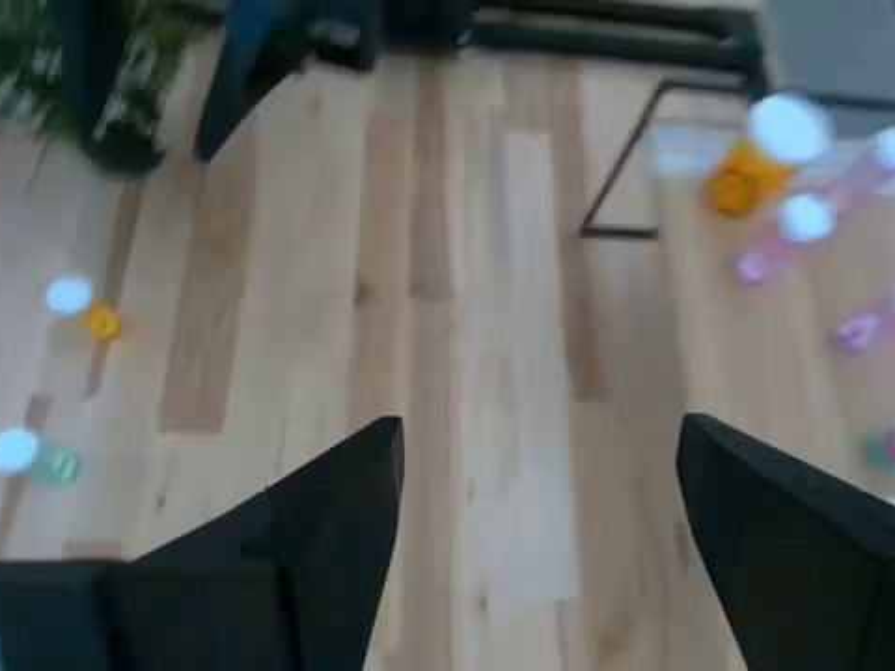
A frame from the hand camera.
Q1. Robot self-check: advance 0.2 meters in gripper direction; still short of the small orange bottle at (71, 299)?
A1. yes

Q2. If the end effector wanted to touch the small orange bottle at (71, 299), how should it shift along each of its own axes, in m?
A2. 0.287 left; 0.059 down; 0.283 forward

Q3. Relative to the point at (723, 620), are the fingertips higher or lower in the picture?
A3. higher

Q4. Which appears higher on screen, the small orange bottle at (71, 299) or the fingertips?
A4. the small orange bottle at (71, 299)

